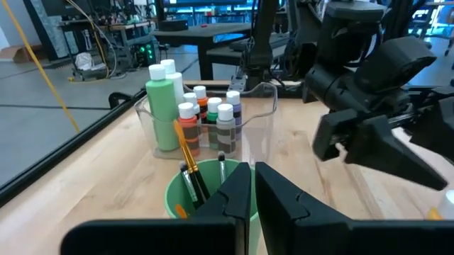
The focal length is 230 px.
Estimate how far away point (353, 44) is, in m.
0.274
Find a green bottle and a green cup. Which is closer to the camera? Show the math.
Green bottle: pixel (159, 86), depth ~ 40.6 cm
Green cup: pixel (177, 197), depth ~ 19.9 cm
Depths: 19.9 < 40.6
Closer: green cup
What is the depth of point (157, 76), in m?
0.410
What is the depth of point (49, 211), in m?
0.343
